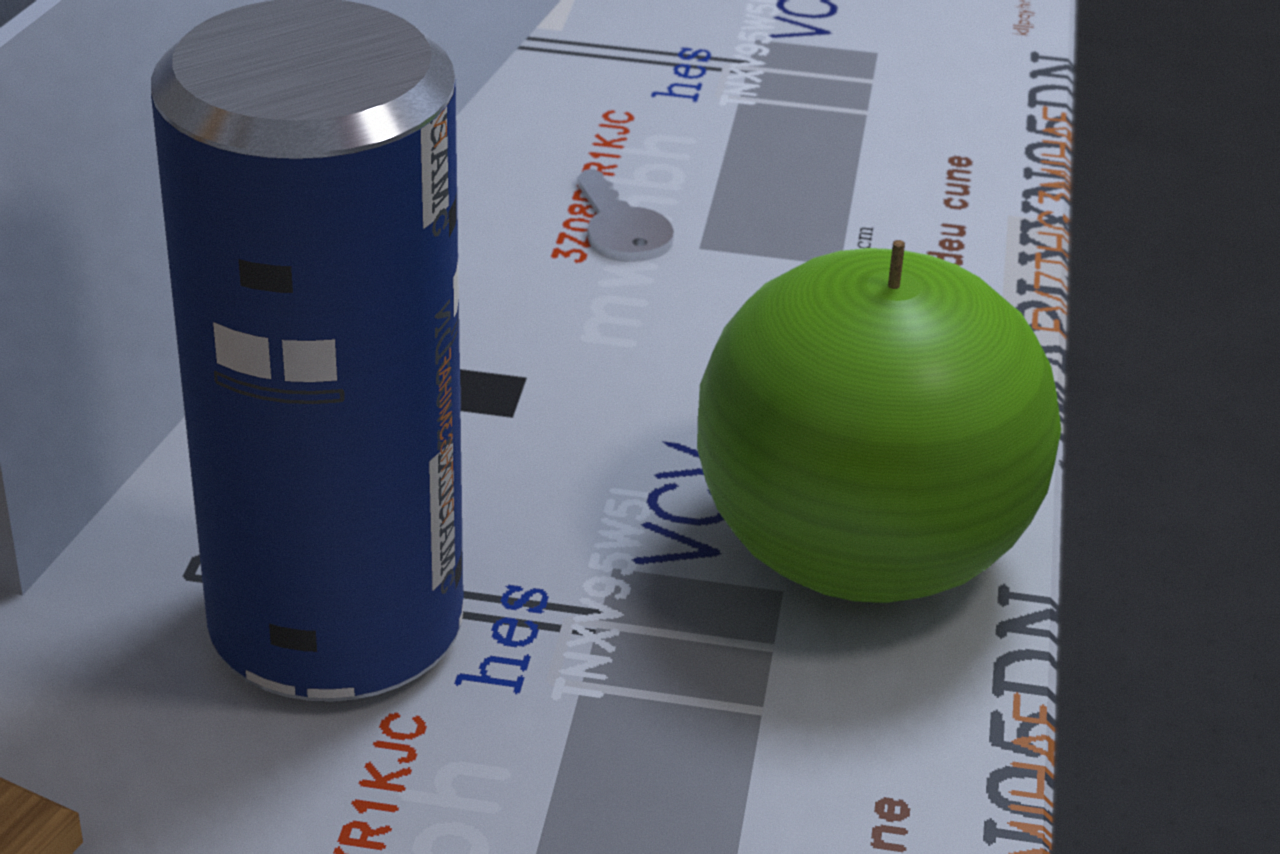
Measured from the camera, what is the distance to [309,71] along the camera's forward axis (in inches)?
15.59

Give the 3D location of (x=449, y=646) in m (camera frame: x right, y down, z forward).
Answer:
(-0.039, 0.045, 0.470)

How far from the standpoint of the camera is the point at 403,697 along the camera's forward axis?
0.47 metres

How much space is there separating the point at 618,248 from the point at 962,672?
17.1 cm

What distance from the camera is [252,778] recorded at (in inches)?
17.54

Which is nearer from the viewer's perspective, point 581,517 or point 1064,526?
point 581,517

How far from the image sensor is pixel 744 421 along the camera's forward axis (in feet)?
1.51

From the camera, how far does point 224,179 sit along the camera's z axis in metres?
0.39

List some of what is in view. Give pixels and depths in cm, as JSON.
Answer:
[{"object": "key", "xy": [623, 223], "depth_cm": 60.6}]

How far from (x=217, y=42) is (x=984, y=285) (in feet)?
0.55

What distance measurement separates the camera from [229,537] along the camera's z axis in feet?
1.44

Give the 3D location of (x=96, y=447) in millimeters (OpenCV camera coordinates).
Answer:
(-119, 4, 500)

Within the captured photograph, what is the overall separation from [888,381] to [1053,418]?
4.2cm

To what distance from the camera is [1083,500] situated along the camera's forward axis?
59.21 inches

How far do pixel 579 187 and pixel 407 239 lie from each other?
0.750 feet

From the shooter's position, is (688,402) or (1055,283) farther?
(1055,283)

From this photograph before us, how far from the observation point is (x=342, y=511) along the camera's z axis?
0.43 meters

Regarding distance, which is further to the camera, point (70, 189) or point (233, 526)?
point (70, 189)
